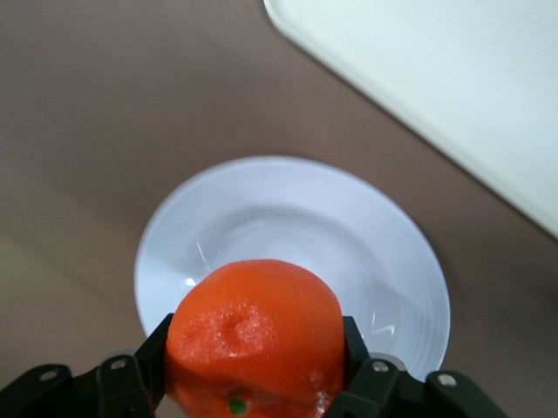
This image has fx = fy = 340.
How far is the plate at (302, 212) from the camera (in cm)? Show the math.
True size ≈ 19.9 cm
Opposite edges: (144, 232), (445, 282)
Apparent size = √((445 - 144)² + (282 - 232)²) = 305 px
Depth = focal length · true size / apparent size = 340 · 19.9 / 305 = 22.2 cm
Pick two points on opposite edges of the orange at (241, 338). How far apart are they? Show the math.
True size ≈ 6.5 cm
Opposite edges: (167, 338), (343, 338)
Apparent size = 343 - 167 = 176 px
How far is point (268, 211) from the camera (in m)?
0.226
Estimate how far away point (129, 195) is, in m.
0.267
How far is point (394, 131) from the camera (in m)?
0.213
